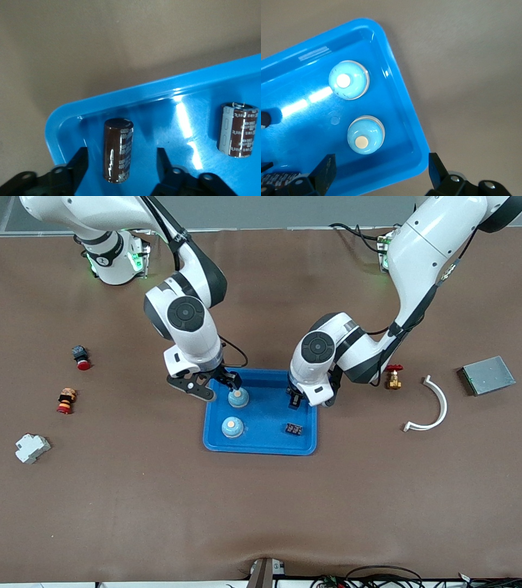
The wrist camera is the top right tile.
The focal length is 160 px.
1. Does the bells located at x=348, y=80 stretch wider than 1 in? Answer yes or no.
Yes.
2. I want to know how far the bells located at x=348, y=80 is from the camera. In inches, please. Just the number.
9.0
